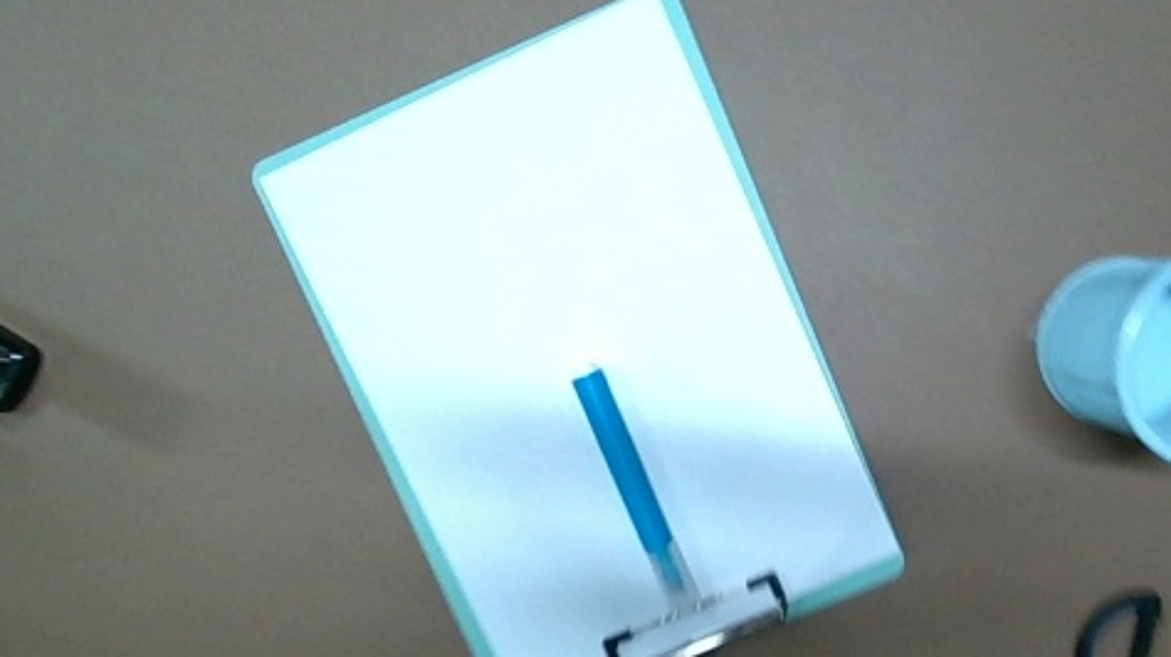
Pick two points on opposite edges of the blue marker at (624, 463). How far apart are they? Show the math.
True size ≈ 12.9 cm
Edge pixels: (585, 373), (687, 607)
Size in pixels = √((687 − 585)² + (607 − 373)²) = 255 px
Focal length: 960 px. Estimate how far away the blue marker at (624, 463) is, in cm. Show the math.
Distance = focal length × true size ÷ size in pixels = 960 × 12.9 ÷ 255 = 48.6 cm
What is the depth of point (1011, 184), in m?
0.460
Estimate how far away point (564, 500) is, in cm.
48.1
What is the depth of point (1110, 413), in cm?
41.0
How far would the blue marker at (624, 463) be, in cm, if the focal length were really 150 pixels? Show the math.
Distance = focal length × true size ÷ size in pixels = 150 × 12.9 ÷ 255 = 7.6 cm
